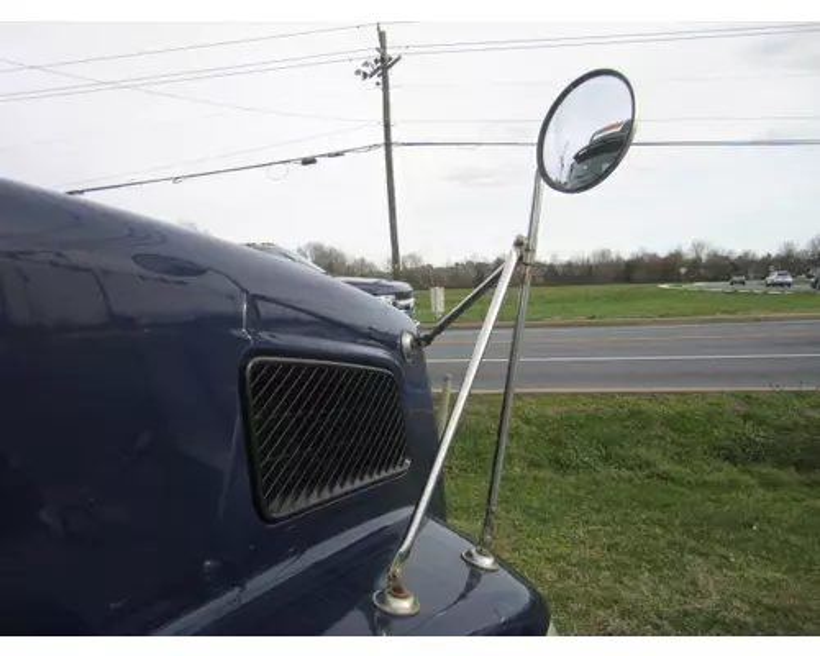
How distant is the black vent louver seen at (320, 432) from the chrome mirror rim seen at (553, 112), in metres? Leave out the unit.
0.686

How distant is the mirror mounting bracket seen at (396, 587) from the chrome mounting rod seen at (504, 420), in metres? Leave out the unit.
0.322

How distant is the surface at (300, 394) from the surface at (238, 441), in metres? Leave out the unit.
0.157

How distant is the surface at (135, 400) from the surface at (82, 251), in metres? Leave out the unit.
0.194

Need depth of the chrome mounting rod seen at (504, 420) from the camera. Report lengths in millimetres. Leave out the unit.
1455

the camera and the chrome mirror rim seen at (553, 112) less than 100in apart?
yes

